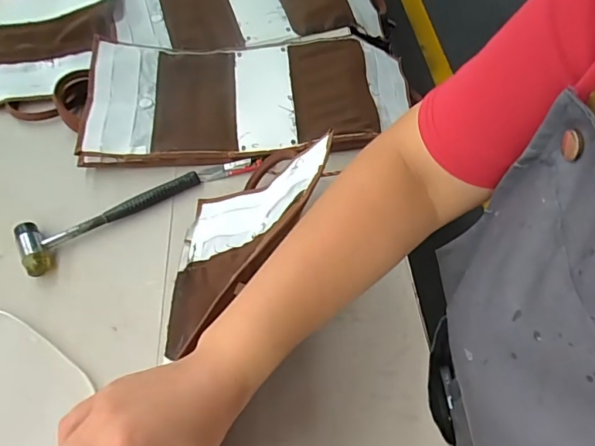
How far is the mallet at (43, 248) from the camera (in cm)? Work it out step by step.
Endpoints: (14, 239), (201, 182)
True size ≈ 25.2 cm
Size in the image = √((201 - 14)² + (239 - 182)²) = 195 px
Focal length ≈ 460 px
Distance = focal length × true size / size in the image = 460 × 25.2 / 195 = 59.4 cm
